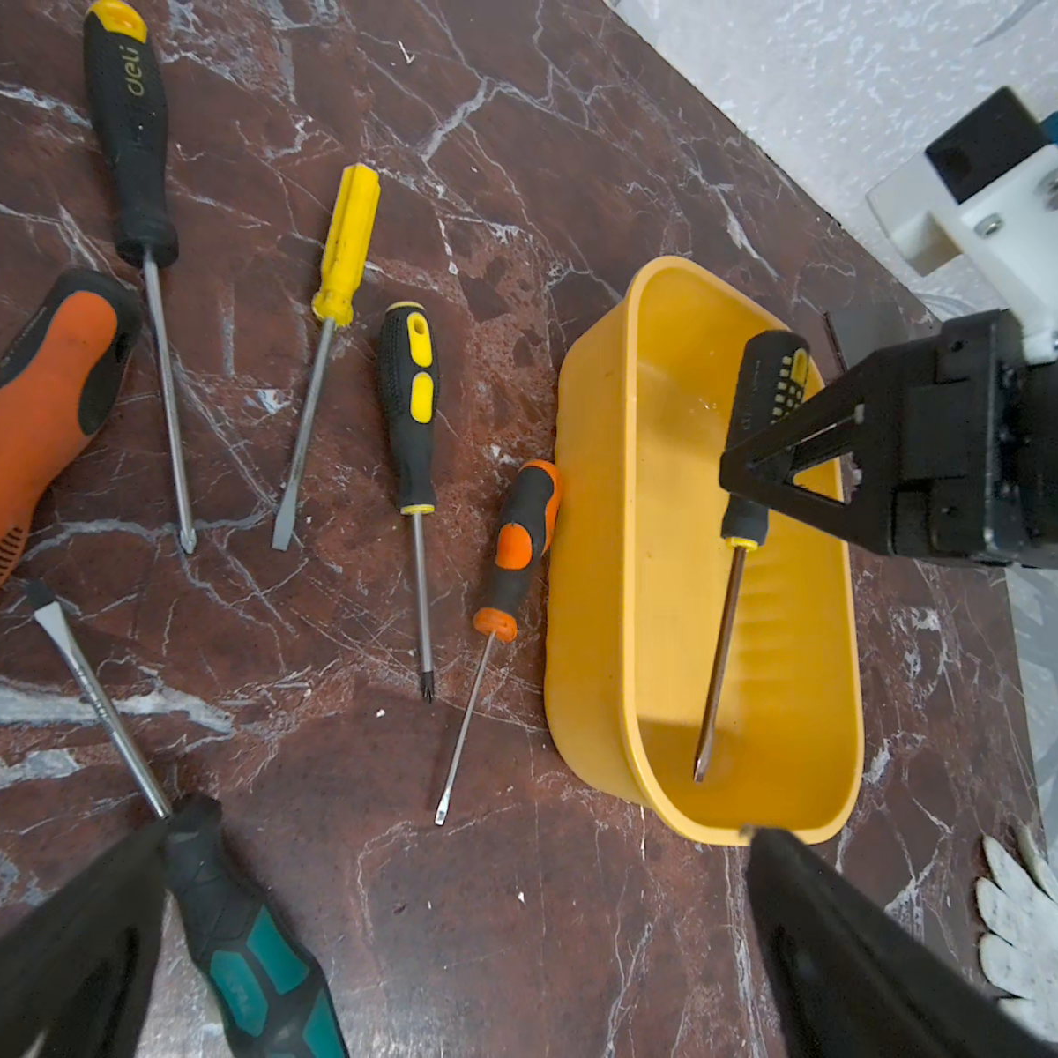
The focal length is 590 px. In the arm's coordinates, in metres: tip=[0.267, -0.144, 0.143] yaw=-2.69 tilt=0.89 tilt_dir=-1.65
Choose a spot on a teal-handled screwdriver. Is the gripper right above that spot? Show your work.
Teal-handled screwdriver: pixel (249, 944)
Where the gripper would land: (246, 773)
Error right in the picture ≈ -0.001 m
Error up in the picture ≈ -0.042 m
Picture right, in the arm's axes = (cos(yaw), sin(yaw)) = (cos(-2.69), sin(-2.69)) = (-0.900, -0.436)
Picture up, in the arm's axes = (-sin(yaw), cos(yaw)) = (0.436, -0.900)
Move = error right * picture right + error up * picture up = -0.001 * (-0.900, -0.436) + (-0.042) * (0.436, -0.900) = (-0.017, 0.038) m
Goal = tip + move = (0.267, -0.144) + (-0.017, 0.038) = (0.250, -0.106) m
Length of the move = sqrt((-0.017)^2 + 0.038^2) = 0.042 m
Lined up (within 0.02 m)? 0.042 >= 0.02, so no
